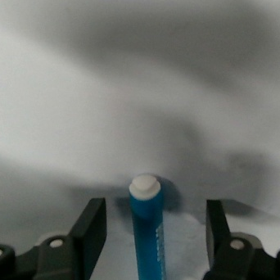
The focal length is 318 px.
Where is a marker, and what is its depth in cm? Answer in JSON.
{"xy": [147, 240], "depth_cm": 15.7}
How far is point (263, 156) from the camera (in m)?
0.15
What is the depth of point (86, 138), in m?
0.15
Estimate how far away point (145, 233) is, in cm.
15.5
